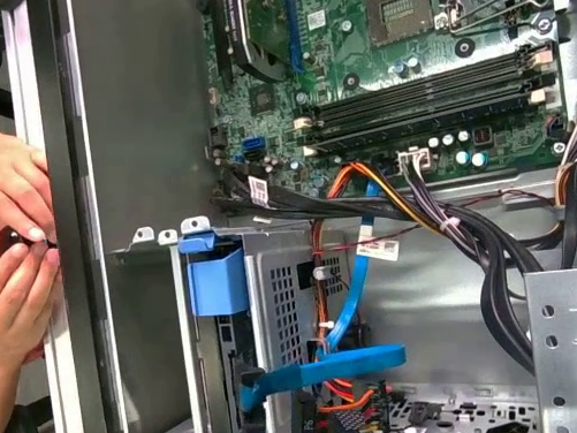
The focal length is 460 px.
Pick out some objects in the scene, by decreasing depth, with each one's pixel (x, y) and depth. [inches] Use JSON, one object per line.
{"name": "black RAM slot", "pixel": [448, 118], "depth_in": 11.0}
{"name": "metal drive bracket", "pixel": [166, 237], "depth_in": 9.1}
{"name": "metal drive bracket", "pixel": [189, 226], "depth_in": 8.8}
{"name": "blue plastic latch", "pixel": [218, 287], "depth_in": 8.6}
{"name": "blue plastic latch", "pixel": [204, 242], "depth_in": 8.5}
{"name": "blue plastic latch", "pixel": [350, 363], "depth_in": 6.9}

